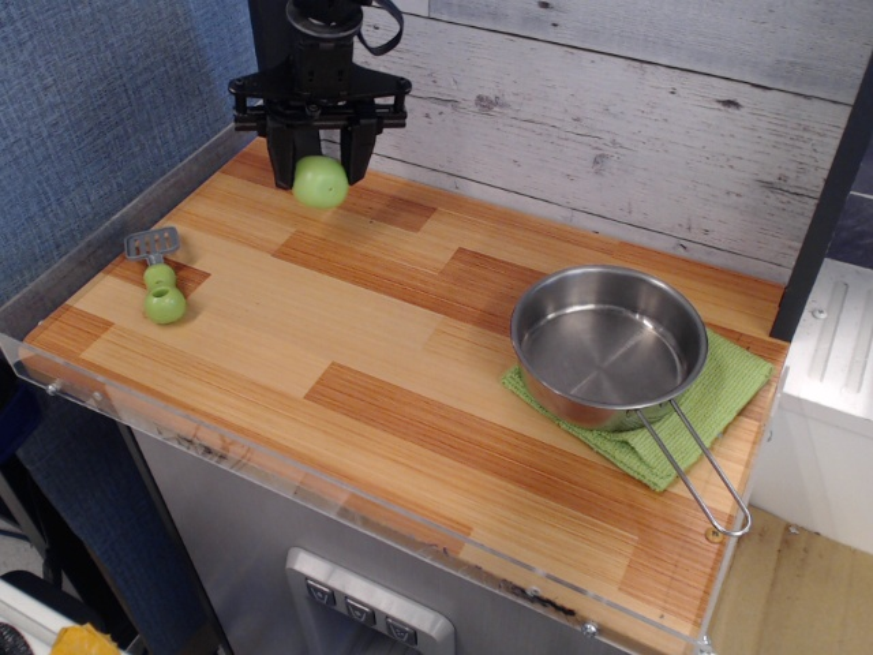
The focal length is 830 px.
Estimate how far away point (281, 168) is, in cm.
49.8
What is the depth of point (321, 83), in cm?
45.8
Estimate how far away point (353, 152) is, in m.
0.500
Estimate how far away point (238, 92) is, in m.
0.457
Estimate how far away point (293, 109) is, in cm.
48.3
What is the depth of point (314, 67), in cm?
44.9
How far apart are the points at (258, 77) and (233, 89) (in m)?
0.018
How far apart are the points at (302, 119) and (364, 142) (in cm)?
3.9
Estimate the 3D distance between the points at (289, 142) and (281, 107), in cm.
2.1
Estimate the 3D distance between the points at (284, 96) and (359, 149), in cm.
5.8
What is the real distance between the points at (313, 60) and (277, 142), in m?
0.056
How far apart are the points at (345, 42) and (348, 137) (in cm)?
7.9
